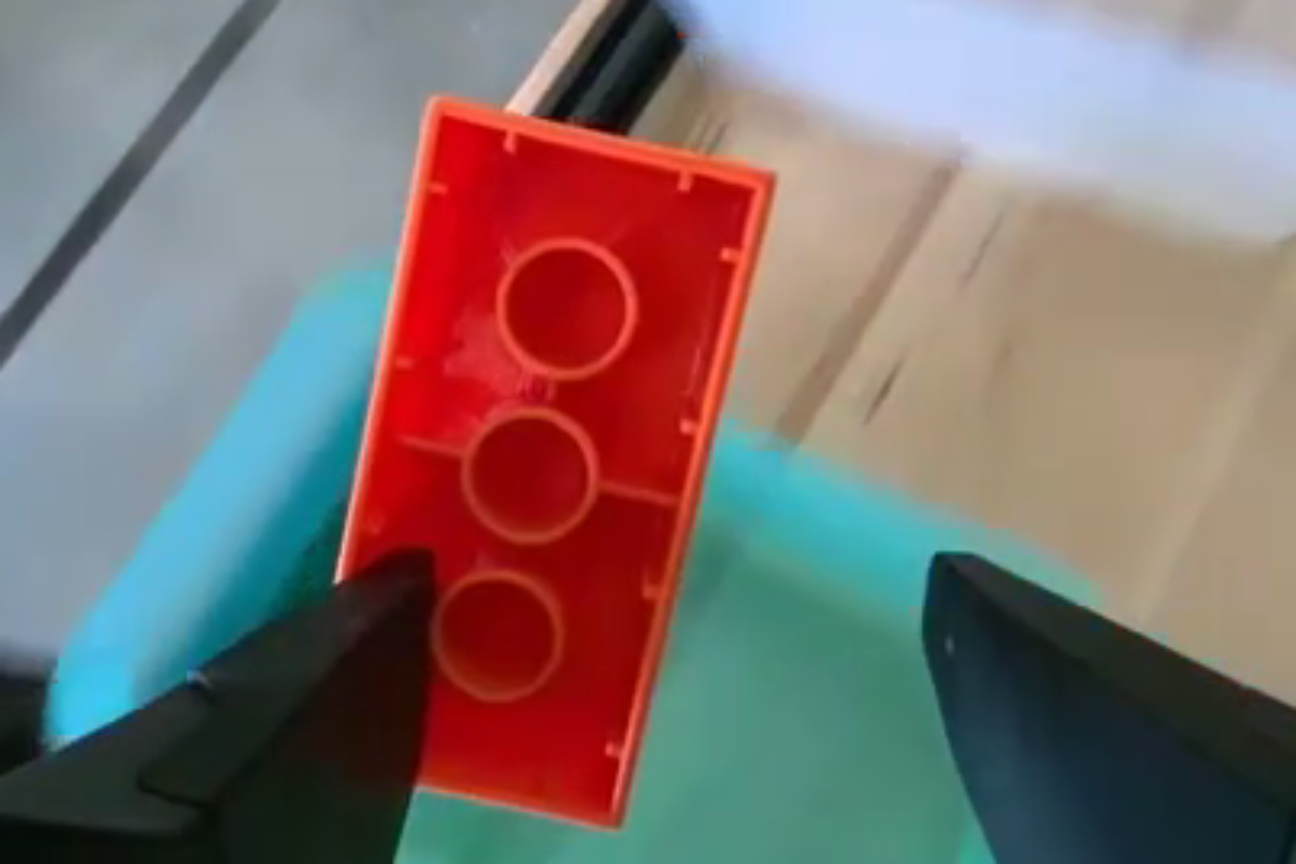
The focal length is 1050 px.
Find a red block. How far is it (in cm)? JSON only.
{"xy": [549, 462], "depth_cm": 10.7}
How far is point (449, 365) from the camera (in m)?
0.11
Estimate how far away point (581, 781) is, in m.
0.11
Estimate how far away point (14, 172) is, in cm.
178.4
